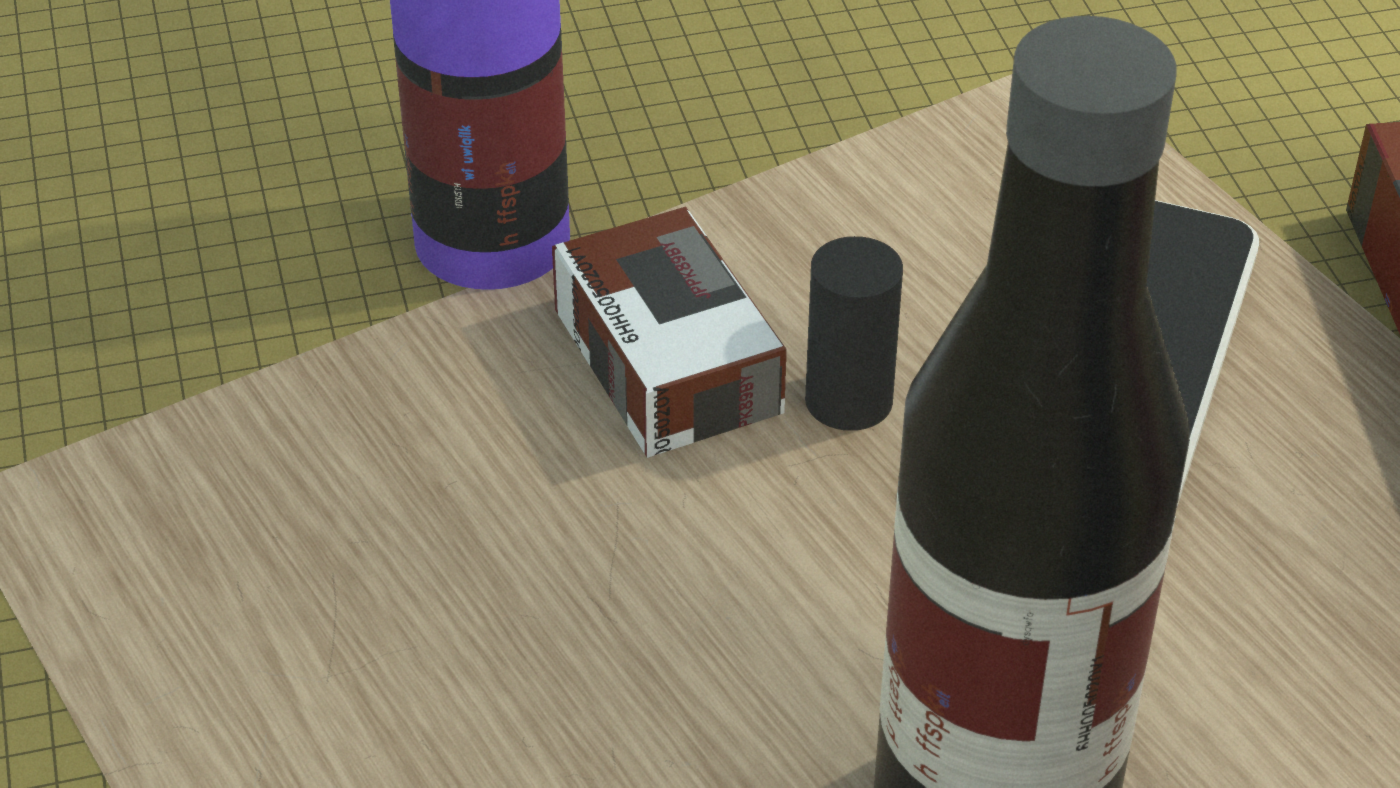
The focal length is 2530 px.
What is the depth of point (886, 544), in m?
0.695
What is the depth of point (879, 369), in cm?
71.3
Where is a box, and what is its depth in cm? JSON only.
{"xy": [669, 331], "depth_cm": 71.7}
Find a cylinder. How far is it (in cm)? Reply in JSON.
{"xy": [853, 332], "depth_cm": 70.0}
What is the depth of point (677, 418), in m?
0.712
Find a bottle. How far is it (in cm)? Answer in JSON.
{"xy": [1042, 448], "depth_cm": 50.6}
